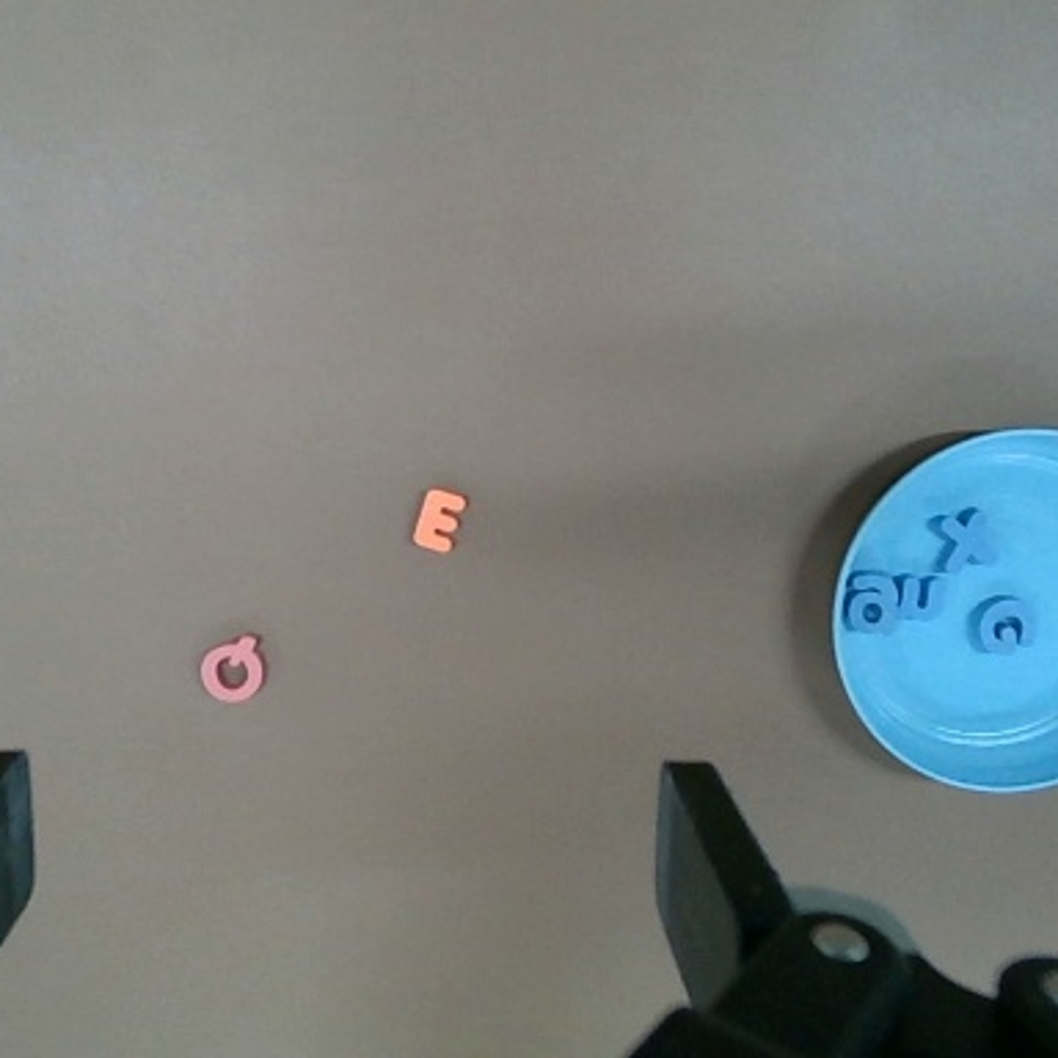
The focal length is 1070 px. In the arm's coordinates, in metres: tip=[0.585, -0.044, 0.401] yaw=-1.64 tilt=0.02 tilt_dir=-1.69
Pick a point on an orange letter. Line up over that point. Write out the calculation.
Orange letter: at (439, 519)
Going straight down, the gripper lands at: (383, 457)
Offset right in the picture: about 0.029 m
Offset up in the picture: about -0.032 m
Picture right, in the arm's axes = (cos(yaw), sin(yaw)) = (cos(-1.64), sin(-1.64)) = (-0.069, -0.998)
Picture up, in the arm's axes = (-sin(yaw), cos(yaw)) = (0.998, -0.069)
Move = offset right * picture right + offset up * picture up = 0.029 * (-0.069, -0.998) + (-0.032) * (0.998, -0.069) = (-0.034, -0.027) m
Goal = tip + move = (0.585, -0.044) + (-0.034, -0.027) = (0.551, -0.071) m
Length of the move = sqrt((-0.034)^2 + (-0.027)^2) = 0.043 m
Lined up already (within 0.02 m)? 0.043 >= 0.02, so no
